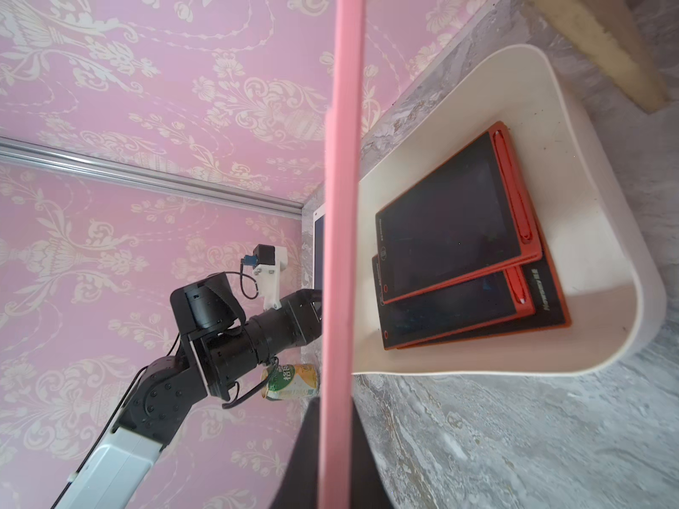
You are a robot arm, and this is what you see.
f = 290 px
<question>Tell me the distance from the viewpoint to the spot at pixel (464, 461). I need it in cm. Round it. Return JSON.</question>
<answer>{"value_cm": 33}</answer>
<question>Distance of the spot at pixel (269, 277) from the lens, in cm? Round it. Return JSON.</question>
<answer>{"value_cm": 42}</answer>
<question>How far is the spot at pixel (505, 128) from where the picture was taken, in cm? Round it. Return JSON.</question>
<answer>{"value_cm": 32}</answer>
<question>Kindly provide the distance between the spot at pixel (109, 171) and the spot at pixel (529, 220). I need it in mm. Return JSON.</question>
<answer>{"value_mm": 864}</answer>
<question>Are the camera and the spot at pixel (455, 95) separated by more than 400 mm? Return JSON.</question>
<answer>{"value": false}</answer>
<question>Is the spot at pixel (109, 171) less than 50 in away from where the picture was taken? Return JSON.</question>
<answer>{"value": true}</answer>
